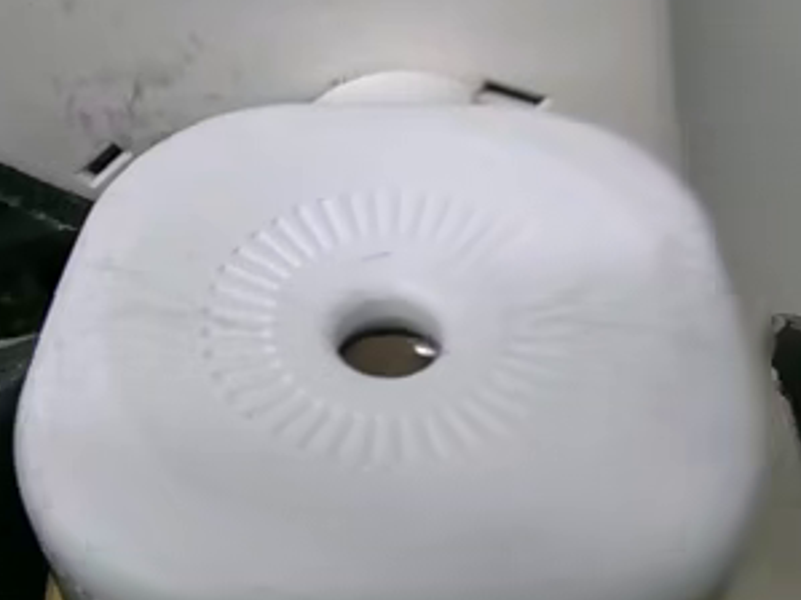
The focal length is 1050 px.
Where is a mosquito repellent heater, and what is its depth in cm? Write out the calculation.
Position in the image: (389, 424)
Edge pixels: (32, 356), (722, 599)
Span in pixels = sqrt((722 - 32)^2 + (599 - 356)^2) = 732 px
Real span ≈ 5.2 cm
Depth = focal length * real span / span in pixels = 1050 * 5.2 / 732 = 7.5 cm
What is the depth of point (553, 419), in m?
0.075
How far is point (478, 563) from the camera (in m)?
0.068
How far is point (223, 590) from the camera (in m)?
0.068
